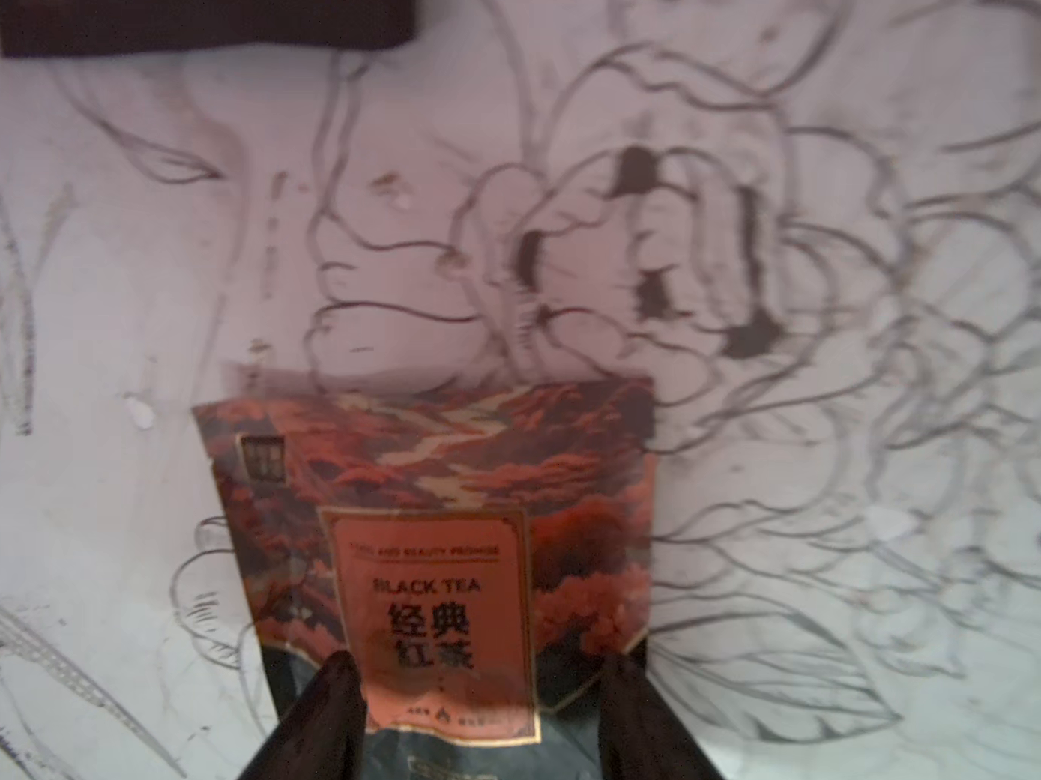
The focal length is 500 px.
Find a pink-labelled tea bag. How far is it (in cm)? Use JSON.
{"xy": [433, 548], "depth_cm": 8.5}
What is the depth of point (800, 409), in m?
0.077
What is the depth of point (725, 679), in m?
0.092
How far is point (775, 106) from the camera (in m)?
0.068
